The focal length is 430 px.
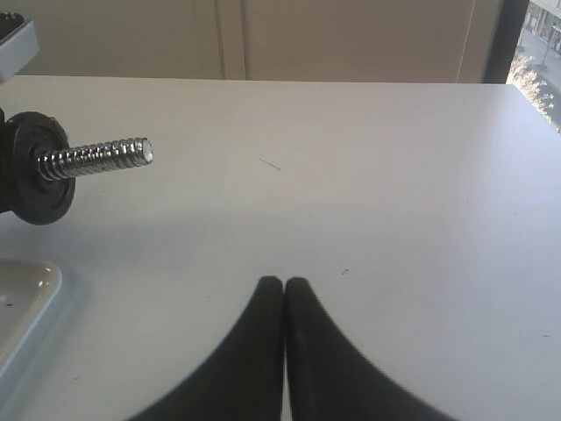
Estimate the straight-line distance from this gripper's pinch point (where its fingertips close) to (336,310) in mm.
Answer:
187

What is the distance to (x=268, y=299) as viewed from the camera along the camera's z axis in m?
0.102

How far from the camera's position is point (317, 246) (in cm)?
34.9

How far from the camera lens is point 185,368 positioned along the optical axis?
262 millimetres

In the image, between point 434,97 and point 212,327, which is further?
point 434,97

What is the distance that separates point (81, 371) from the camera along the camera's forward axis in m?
0.261

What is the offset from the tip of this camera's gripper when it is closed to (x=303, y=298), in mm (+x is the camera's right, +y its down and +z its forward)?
(4, -9, -21)

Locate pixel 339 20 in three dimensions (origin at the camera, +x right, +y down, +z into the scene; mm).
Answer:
(115, -330, 834)

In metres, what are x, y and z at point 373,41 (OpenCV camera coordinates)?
(0.184, -0.295, 0.849)

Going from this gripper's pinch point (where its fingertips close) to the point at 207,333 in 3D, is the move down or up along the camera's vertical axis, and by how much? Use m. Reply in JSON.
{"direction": "down", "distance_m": 0.058}

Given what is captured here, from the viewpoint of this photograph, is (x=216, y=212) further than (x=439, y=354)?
Yes

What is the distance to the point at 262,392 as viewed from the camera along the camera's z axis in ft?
0.218

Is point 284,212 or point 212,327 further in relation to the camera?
point 284,212

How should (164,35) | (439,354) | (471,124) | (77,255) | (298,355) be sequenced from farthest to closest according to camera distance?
1. (164,35)
2. (471,124)
3. (77,255)
4. (439,354)
5. (298,355)

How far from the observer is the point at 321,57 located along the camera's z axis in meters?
0.876

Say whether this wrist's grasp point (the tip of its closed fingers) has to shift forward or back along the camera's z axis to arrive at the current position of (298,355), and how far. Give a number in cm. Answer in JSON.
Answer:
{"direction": "back", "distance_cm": 4.0}

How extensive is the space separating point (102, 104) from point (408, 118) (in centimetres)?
40.2

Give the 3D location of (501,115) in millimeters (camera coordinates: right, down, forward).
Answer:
(278, -97, 547)

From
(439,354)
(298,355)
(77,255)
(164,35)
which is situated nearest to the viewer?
(298,355)

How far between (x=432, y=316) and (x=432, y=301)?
13mm

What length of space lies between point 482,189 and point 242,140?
0.257 metres

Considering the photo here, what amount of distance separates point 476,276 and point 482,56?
68.3 centimetres

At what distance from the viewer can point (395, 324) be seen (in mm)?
286

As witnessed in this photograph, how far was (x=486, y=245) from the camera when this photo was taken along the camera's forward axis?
34.9 cm

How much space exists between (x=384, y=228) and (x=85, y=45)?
804 millimetres

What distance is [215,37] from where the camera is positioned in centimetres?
88.2

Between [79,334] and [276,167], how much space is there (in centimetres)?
23.9
